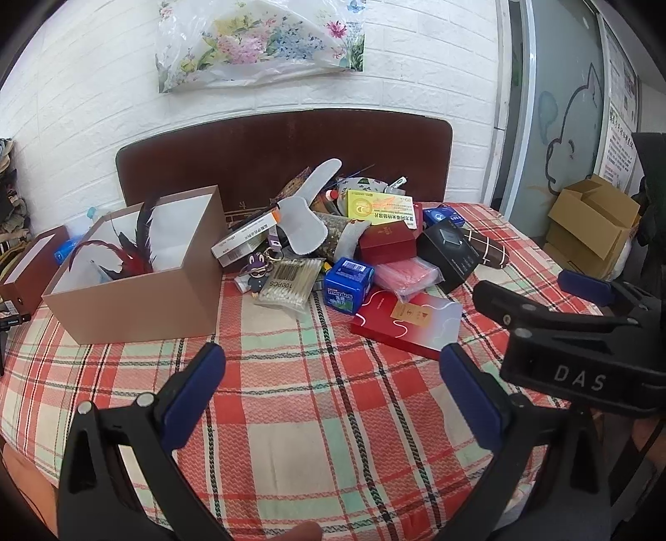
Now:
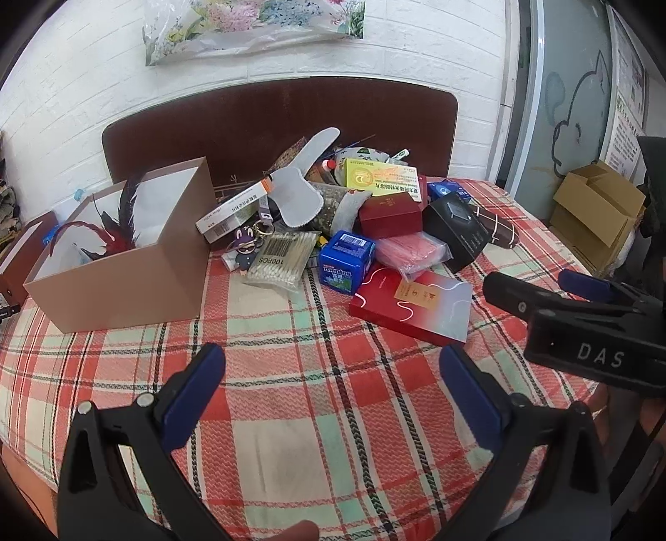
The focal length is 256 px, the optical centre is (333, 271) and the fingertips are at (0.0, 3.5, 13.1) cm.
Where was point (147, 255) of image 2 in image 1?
[170, 278]
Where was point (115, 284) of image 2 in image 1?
[138, 302]
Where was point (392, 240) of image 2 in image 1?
[389, 266]
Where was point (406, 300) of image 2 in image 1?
[401, 319]
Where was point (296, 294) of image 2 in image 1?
[303, 314]
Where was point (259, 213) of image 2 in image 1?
[269, 241]
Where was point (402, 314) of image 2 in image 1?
[397, 331]
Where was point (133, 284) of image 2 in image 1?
[156, 302]
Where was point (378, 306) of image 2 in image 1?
[377, 324]
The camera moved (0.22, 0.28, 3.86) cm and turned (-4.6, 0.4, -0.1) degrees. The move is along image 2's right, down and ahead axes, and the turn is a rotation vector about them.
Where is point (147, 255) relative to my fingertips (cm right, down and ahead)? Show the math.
Same point in image 1: (170, 278)
Lens distortion: too large to triangulate
Estimated depth ≈ 20.0 cm
Right of the camera ≈ -18.0 cm
Down from the camera ≈ -1.5 cm
Offset = (right, down, depth) - fingertips = (-18.0, -1.5, 20.0) - (0.0, 3.5, 13.1) = (-18.0, -5.0, 6.9) cm
Between the fingers? no
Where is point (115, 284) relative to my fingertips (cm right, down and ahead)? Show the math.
Same point in image 1: (138, 302)
Lens distortion: too large to triangulate
Estimated depth ≈ 20.9 cm
Right of the camera ≈ -24.3 cm
Down from the camera ≈ 1.5 cm
Offset = (right, down, depth) - fingertips = (-24.3, 1.5, 20.9) - (0.0, 3.5, 13.1) = (-24.3, -2.0, 7.8) cm
Between the fingers? no
